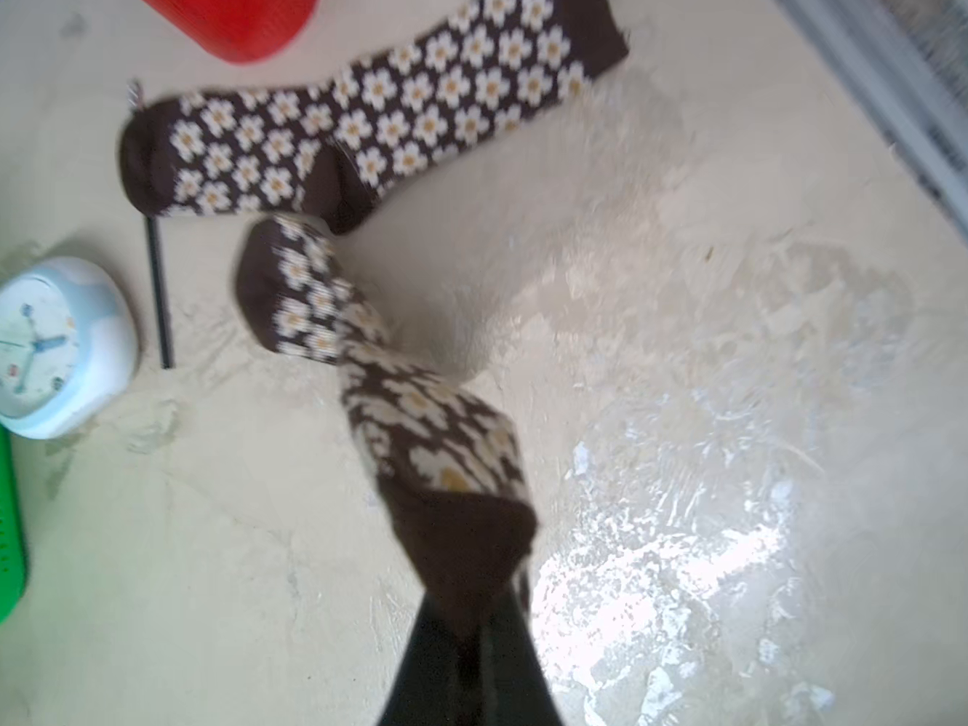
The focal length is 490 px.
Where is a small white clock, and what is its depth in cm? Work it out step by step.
Position in the image: (51, 330)
Opposite edges: (8, 281), (95, 411)
Size in the image = sqrt((95 - 8)^2 + (411 - 281)^2) = 156 px
True size: about 9.8 cm
Distance = focal length * true size / size in the image = 490 * 9.8 / 156 = 30.8 cm
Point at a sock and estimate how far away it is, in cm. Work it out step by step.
Position in the image: (318, 148)
Opposite edges: (141, 210), (614, 25)
Size in the image = sqrt((614 - 141)^2 + (210 - 25)^2) = 508 px
True size: about 31.8 cm
Distance = focal length * true size / size in the image = 490 * 31.8 / 508 = 30.7 cm
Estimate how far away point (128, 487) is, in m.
0.329
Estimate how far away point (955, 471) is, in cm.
23.3
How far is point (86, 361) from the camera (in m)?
0.299
